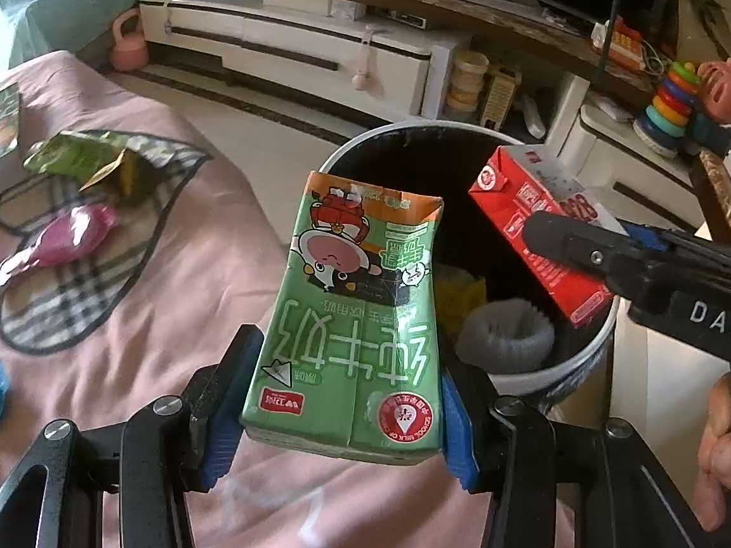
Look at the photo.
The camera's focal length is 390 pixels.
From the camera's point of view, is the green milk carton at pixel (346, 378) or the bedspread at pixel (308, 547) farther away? The more distant is the bedspread.
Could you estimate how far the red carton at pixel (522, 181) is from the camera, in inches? 6.3 inches.
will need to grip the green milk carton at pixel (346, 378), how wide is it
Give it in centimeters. Approximately 4.2 centimeters.
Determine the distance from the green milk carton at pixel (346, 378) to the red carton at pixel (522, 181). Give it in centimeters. Around 12.2 centimeters, point to point.
